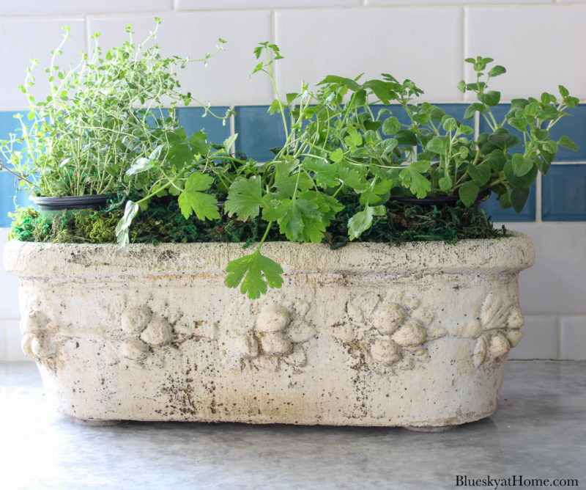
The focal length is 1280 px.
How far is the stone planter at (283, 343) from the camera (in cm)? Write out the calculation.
Endpoints: (19, 343), (523, 336)
True size ≈ 33.4 cm
Size in pixels = √((523 - 19)² + (343 - 336)²) = 504 px
Distance = focal length × true size / size in pixels = 1280 × 33.4 / 504 = 84.8 cm
